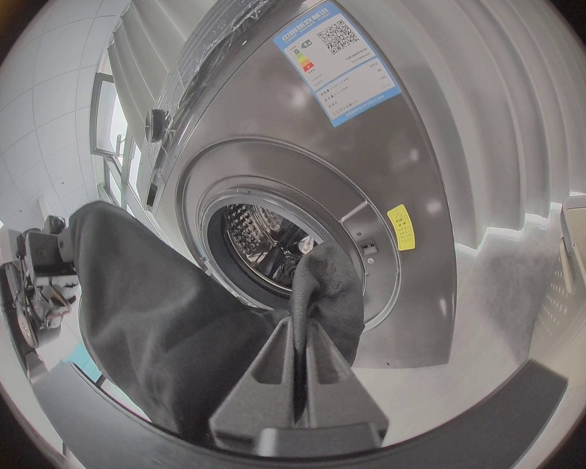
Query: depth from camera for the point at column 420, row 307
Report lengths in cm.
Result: 20.2 cm, roughly.
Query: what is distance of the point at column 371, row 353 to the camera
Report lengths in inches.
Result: The camera is 13.1 in from the point at column 371, row 353.
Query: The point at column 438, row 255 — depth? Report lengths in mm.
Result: 151 mm, roughly.
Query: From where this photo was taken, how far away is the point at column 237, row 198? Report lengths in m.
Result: Its depth is about 0.227 m.
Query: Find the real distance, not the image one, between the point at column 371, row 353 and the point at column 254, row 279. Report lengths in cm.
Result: Around 35.9 cm.
